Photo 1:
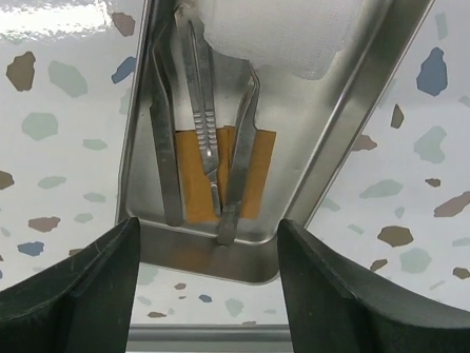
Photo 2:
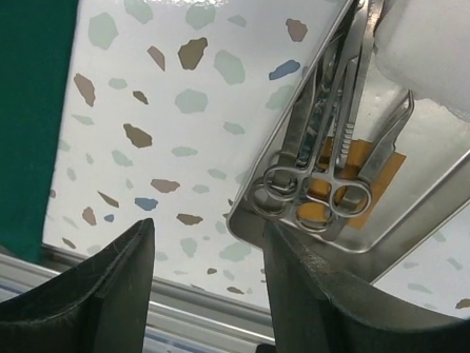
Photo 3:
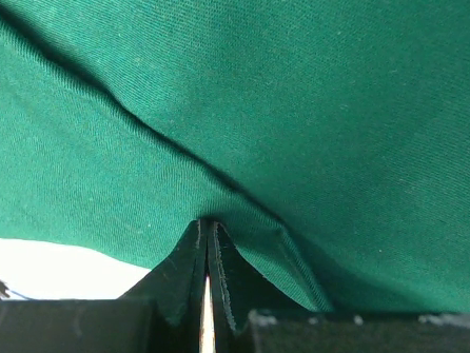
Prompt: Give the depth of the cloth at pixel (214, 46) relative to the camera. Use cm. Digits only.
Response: 8.8

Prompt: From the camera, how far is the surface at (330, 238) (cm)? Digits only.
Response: 12.3

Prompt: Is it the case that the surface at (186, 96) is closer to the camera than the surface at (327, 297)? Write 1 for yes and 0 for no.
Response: 1

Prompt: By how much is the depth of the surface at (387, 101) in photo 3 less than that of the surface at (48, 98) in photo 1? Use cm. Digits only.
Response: 10.1

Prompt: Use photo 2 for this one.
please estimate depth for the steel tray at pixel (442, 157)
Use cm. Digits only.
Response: 20.3

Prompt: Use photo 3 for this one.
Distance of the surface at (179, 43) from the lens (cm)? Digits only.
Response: 9.0

